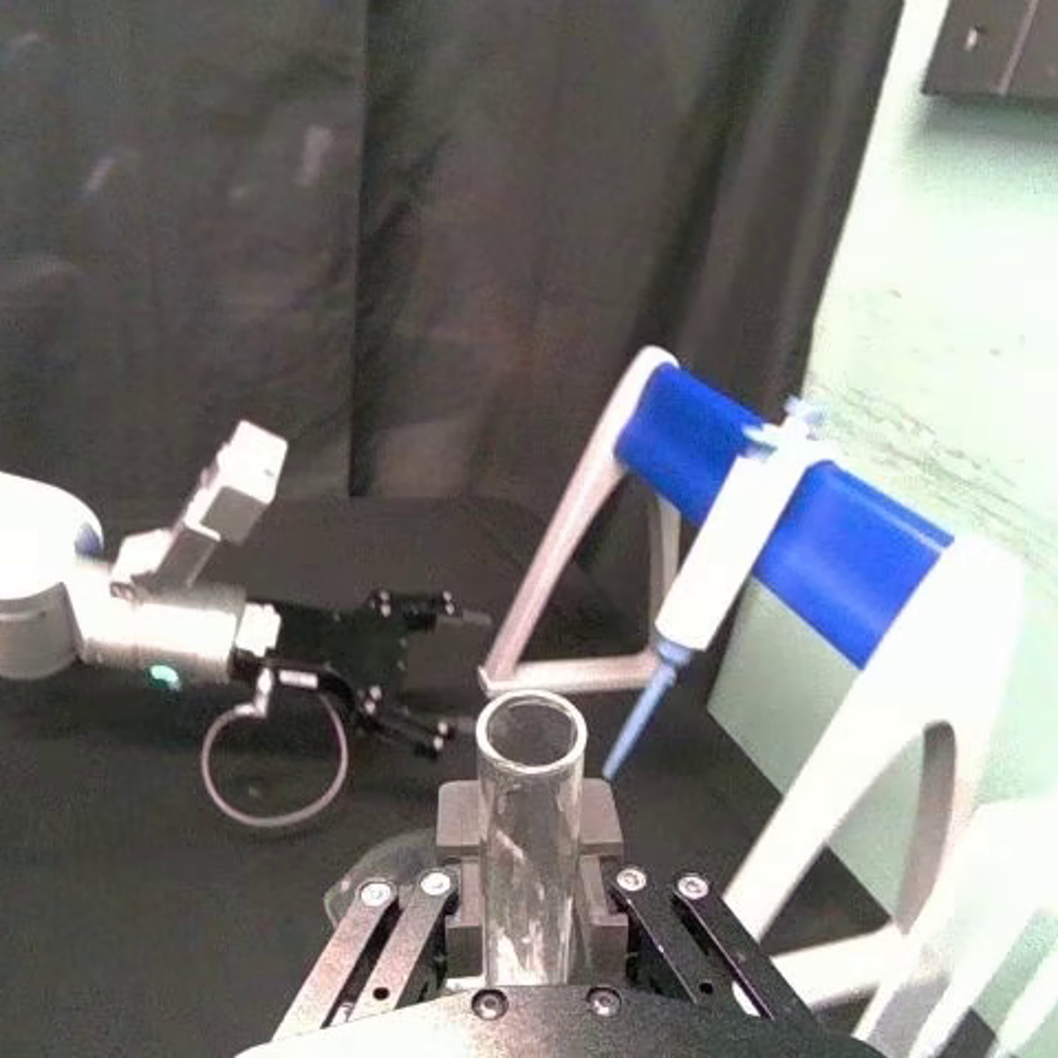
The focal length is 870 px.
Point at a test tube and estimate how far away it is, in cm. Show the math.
Position in the image: (532, 732)
Edge pixels: (481, 837), (578, 837)
Size in the image = 578 − 481 = 97 px
Real size ≈ 1.8 cm
Depth = focal length × real size / size in the image = 870 × 1.8 / 97 = 16.1 cm
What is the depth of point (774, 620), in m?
1.043
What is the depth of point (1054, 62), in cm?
66.3
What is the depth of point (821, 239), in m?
0.853
